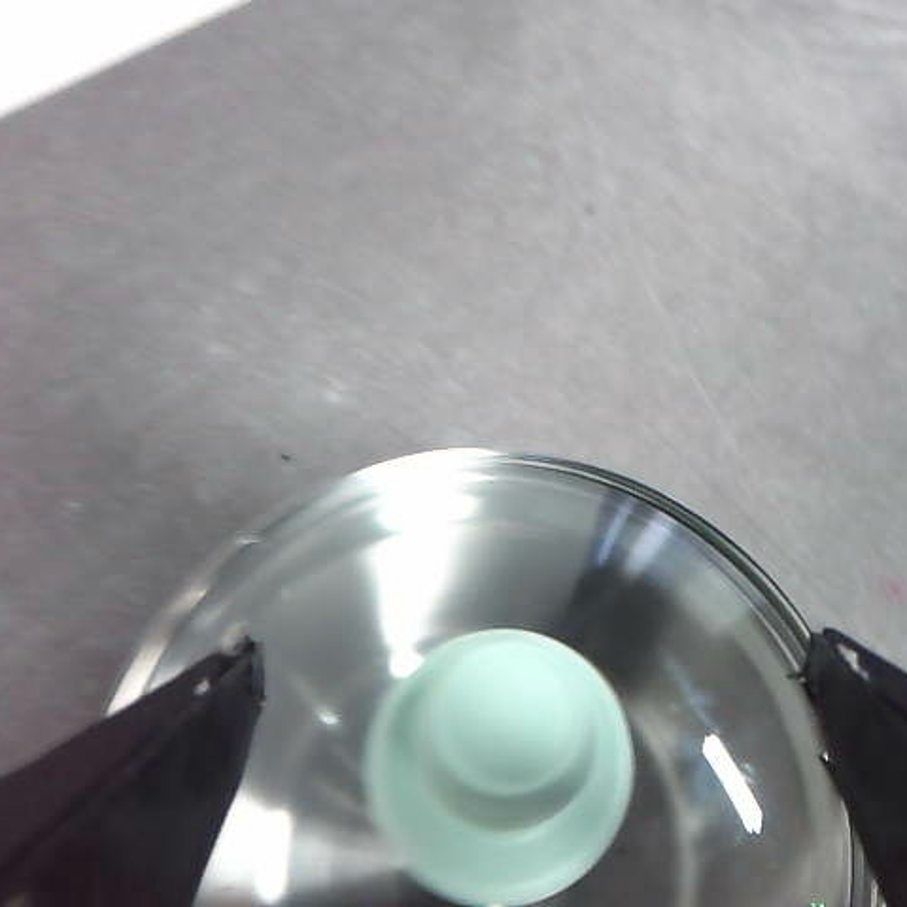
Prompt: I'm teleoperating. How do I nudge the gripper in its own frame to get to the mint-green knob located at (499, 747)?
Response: Left: 0.7 centimeters, down: 2.3 centimeters, forward: 0.9 centimeters

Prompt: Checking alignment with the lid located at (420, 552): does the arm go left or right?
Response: left

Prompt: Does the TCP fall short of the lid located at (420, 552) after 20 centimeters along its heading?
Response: No

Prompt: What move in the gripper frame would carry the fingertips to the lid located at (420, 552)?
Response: Left: 2.9 centimeters, down: 2.3 centimeters, forward: 7.9 centimeters

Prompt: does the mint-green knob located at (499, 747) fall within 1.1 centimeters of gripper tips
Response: No

